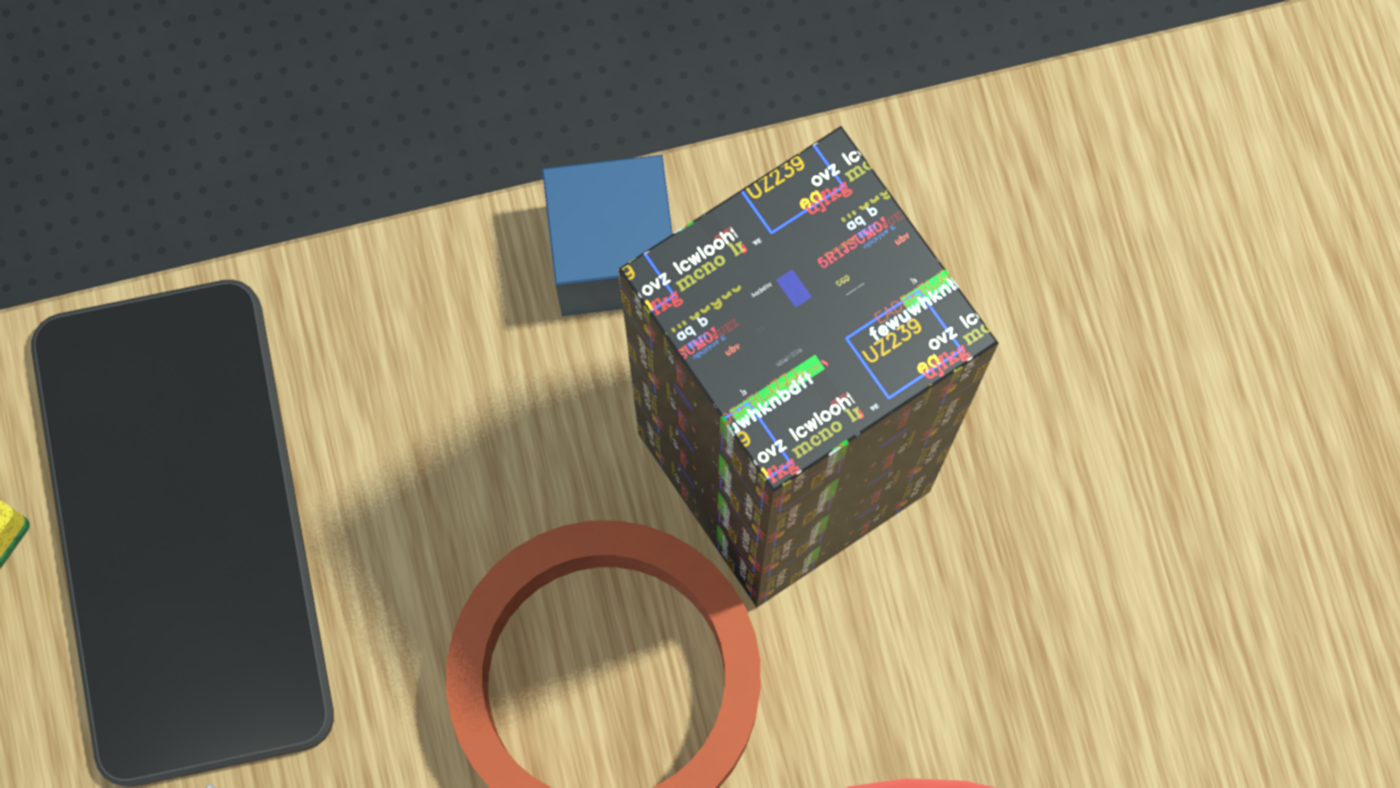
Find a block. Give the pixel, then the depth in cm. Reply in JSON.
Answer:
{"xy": [602, 226], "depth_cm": 78.0}

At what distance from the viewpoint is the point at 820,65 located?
1.578 metres

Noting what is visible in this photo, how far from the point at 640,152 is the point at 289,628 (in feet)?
2.693

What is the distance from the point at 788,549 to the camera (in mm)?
712

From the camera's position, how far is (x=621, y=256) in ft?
2.552

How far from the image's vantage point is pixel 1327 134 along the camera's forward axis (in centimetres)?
82.8

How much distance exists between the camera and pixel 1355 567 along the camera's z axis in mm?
794

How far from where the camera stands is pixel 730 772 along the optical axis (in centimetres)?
76.9

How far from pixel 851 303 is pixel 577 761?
0.230 meters

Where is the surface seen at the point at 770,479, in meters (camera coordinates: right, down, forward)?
(0.017, 0.021, 0.603)

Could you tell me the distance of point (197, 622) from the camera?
0.782m

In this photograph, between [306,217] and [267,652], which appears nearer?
[267,652]

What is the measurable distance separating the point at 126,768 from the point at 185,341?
14.0 centimetres

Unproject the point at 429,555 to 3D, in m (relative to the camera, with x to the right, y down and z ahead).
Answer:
(-0.088, 0.053, 0.795)

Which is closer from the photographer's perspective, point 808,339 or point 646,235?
point 808,339

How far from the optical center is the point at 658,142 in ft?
5.136

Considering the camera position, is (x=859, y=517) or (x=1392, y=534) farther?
(x=1392, y=534)

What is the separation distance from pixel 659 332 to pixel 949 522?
210mm
